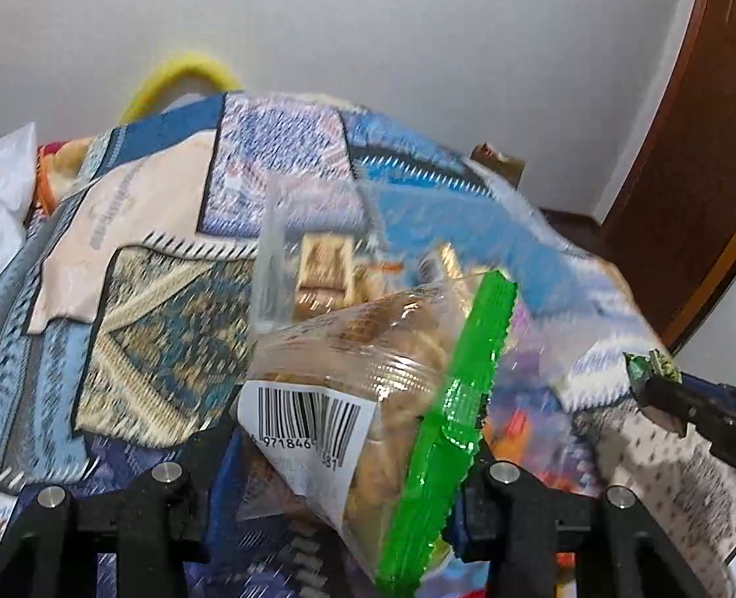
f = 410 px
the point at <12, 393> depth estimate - 218 millimetres.
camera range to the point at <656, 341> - 422 millimetres.
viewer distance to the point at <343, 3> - 1048 millimetres.
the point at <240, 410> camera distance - 95 millimetres.
